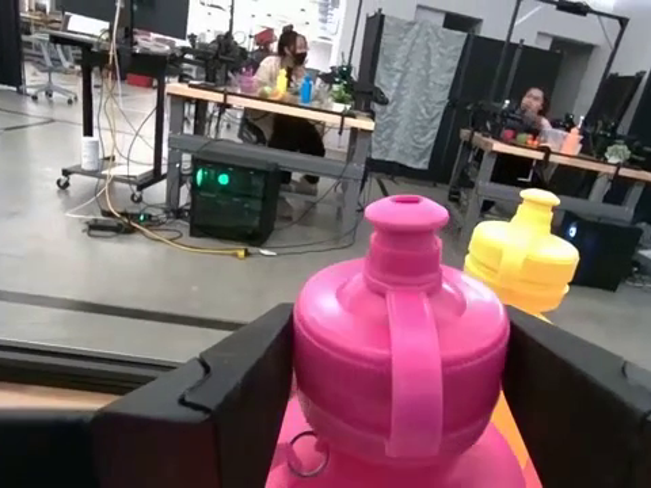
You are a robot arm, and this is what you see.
measured depth of the surface at (620, 277) (meters)	3.13
greater camera distance (the yellow bottle @ (524, 258), the pink bottle @ (402, 338))	yellow bottle
spatial distance the pink bottle @ (402, 338) to the yellow bottle @ (524, 258) (meters)	0.12
lens-to-surface at (155, 340) distance (meters)	1.78
the surface at (27, 391) observed depth (meters)	0.31
depth at the surface at (646, 22) (meters)	4.60
